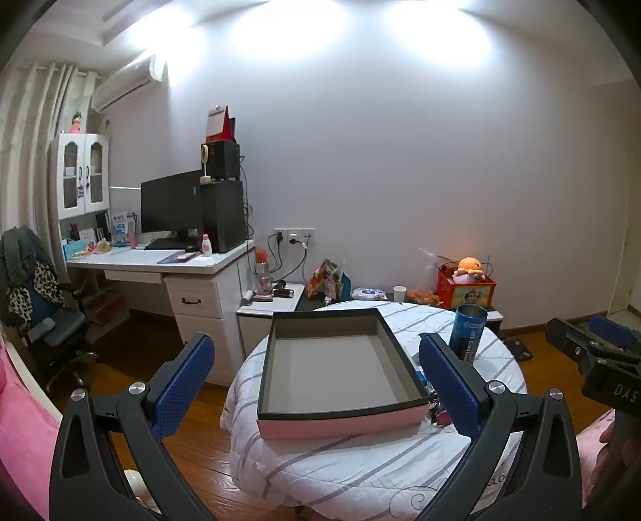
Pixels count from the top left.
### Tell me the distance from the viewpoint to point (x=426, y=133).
44.5 inches

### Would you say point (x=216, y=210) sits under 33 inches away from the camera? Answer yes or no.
no

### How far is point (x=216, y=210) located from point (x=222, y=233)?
4.5 inches

